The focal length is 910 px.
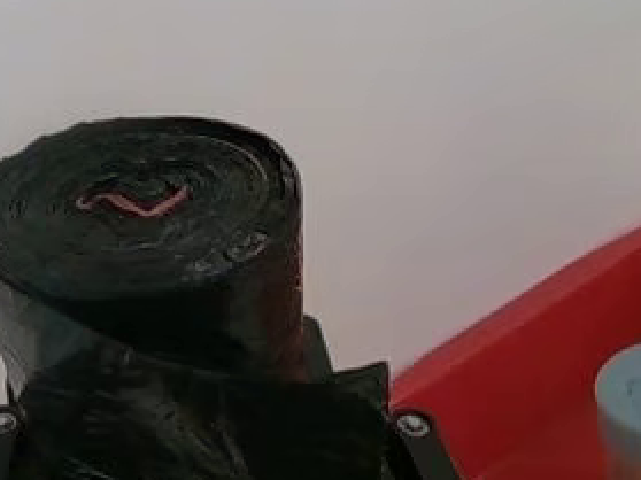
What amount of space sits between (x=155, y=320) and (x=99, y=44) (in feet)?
0.666

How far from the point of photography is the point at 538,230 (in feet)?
1.485

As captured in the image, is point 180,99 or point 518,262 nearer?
point 180,99

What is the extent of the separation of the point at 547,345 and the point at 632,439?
0.357 feet

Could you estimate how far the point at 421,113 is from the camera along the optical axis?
1.295 ft

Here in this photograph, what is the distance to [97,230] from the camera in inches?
5.06

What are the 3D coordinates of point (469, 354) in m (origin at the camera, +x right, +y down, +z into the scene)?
(0.062, 0.049, 0.401)

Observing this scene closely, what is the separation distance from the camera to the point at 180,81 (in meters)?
0.322

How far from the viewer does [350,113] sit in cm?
37.3

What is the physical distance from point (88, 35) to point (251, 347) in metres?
0.198

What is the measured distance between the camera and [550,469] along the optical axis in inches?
16.33

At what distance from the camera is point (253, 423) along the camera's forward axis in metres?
0.118

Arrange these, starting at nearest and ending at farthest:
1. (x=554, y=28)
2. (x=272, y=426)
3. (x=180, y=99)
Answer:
(x=272, y=426)
(x=180, y=99)
(x=554, y=28)

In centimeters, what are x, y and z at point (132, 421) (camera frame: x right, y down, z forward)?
(-2.6, 2.5, 12.2)

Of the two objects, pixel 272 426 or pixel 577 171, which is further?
pixel 577 171

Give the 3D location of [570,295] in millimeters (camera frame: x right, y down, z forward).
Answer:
(109, 25, 427)

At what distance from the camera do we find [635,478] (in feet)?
1.066

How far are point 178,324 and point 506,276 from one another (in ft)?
1.119

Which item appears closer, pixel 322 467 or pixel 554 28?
pixel 322 467

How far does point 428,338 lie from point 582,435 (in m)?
0.080

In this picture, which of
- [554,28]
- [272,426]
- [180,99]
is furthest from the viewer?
[554,28]

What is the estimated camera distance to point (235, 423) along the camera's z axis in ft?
0.388
